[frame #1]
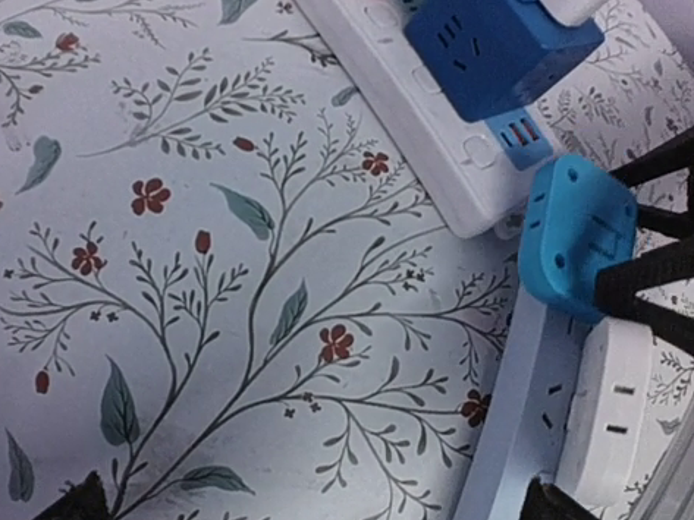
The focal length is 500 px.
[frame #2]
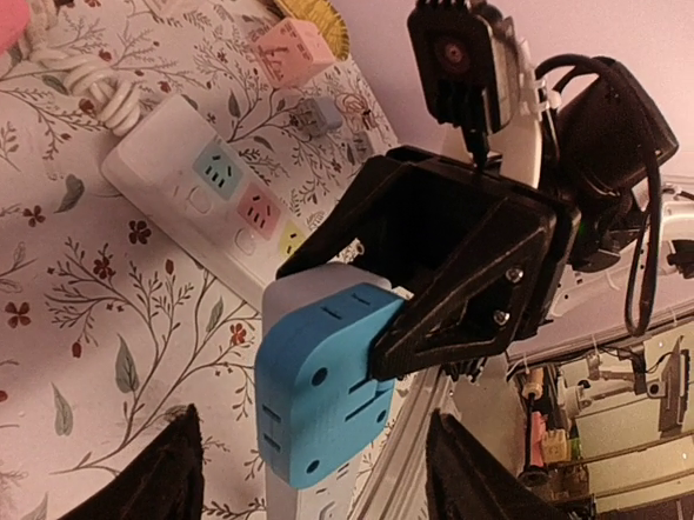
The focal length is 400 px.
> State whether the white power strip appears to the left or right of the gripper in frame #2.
left
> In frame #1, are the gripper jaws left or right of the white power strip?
left
